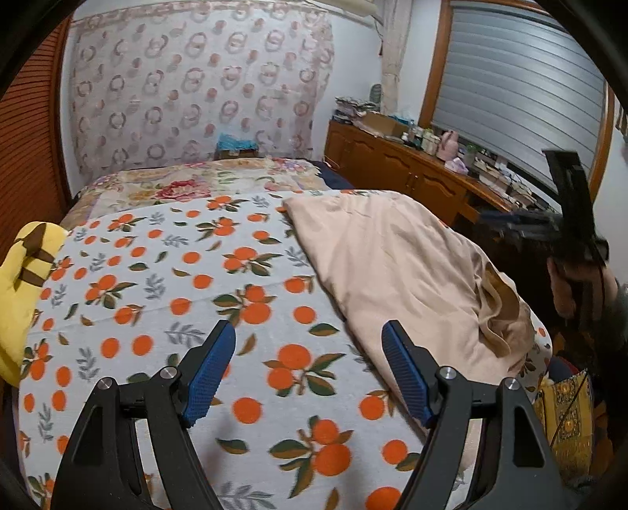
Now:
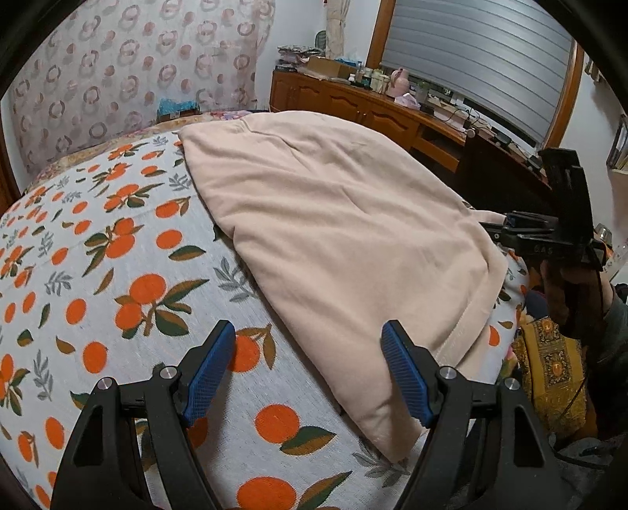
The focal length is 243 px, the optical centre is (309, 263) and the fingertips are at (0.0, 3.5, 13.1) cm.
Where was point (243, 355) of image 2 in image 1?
[373, 408]
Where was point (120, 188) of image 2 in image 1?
[236, 249]
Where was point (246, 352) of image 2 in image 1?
[375, 406]
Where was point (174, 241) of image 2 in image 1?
[309, 317]
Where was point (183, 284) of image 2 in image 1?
[326, 356]
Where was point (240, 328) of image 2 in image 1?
[372, 390]
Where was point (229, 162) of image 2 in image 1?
[337, 243]
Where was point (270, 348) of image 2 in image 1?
[391, 403]
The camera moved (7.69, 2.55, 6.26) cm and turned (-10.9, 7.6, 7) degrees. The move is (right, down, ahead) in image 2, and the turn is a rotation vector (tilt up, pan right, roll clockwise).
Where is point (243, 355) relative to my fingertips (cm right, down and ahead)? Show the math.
Match in image 1: (373, 408)
Lens distortion: too large to triangulate
Depth ≈ 12.4 cm
Right of the camera ≈ -3.6 cm
Down from the camera ≈ 5.1 cm
Offset = (right, down, depth) - fingertips = (-3.6, 5.1, 12.4) - (0.0, 3.5, 13.1) = (-3.6, 1.6, -0.7) cm
Would the fingertips close on that exact spot? maybe
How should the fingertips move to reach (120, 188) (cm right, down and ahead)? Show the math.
Match in image 1: (236, 249)
Lens distortion: too large to triangulate
Depth ≈ 18.6 cm
Right of the camera ≈ -19.6 cm
Down from the camera ≈ -7.8 cm
Offset = (right, down, depth) - fingertips = (-19.6, -7.8, 18.6) - (0.0, 3.5, 13.1) = (-19.6, -11.3, 5.5) cm
Would the fingertips close on that exact spot? no
